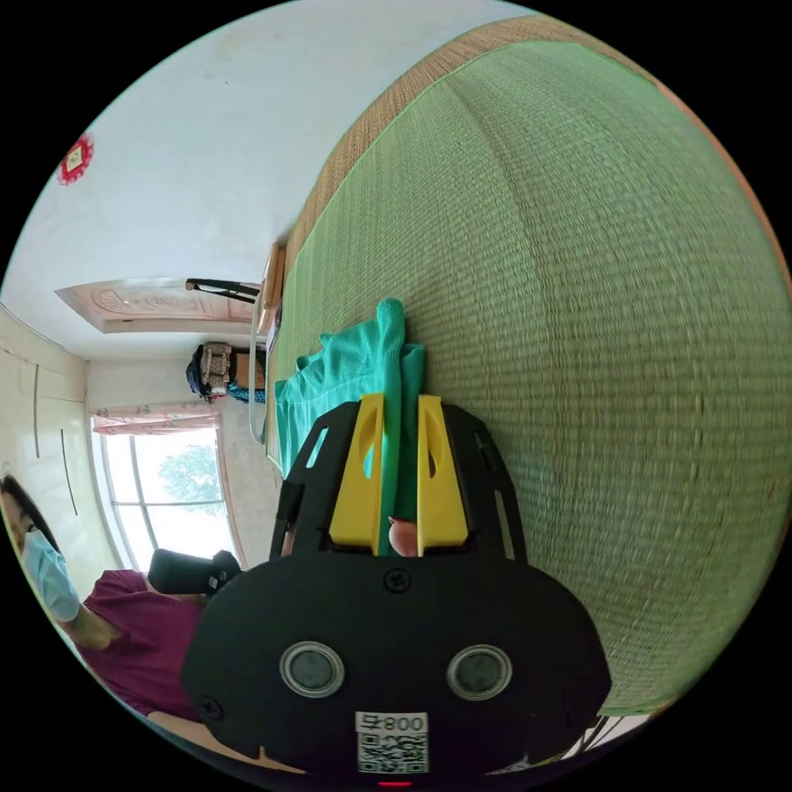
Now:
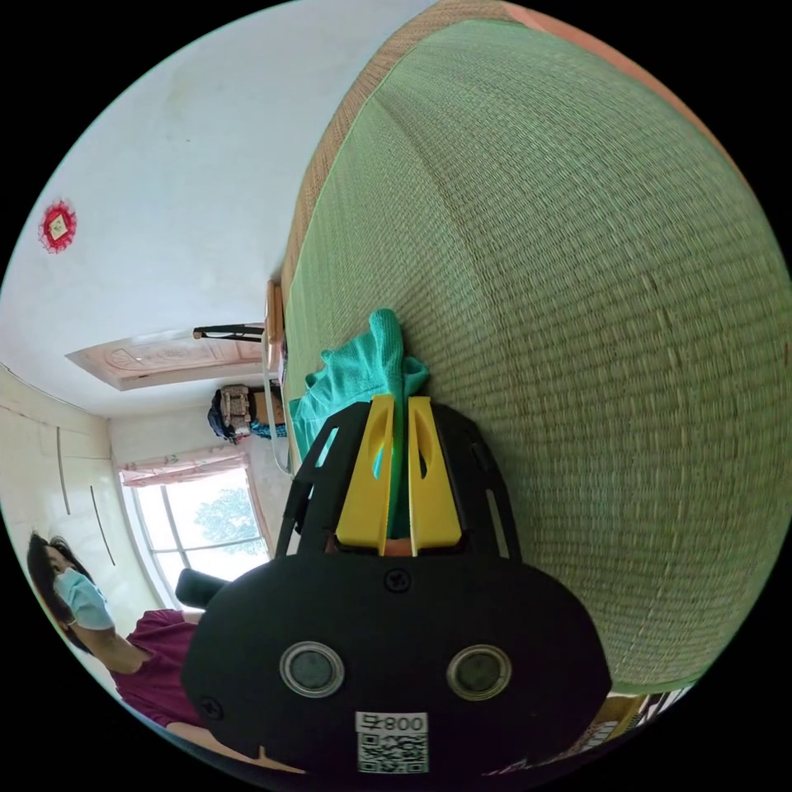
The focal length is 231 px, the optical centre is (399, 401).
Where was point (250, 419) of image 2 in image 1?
[228, 380]
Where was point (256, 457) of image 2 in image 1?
[229, 419]
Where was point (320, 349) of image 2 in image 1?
[321, 330]
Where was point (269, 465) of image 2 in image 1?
[240, 429]
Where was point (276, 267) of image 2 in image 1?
[285, 230]
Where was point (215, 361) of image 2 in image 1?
[203, 315]
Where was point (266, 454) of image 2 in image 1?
[238, 418]
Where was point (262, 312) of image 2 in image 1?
[261, 273]
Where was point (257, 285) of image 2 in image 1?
[261, 244]
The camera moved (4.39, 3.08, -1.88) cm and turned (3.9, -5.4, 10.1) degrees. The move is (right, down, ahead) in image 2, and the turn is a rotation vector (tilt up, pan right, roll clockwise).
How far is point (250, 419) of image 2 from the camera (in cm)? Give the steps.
In image 1: (228, 380)
Lens distortion: too large to triangulate
Depth by eye ≈ 271.1 cm
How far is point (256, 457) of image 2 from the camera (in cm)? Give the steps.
In image 1: (229, 419)
Lens distortion: too large to triangulate
Depth by eye ≈ 342.9 cm
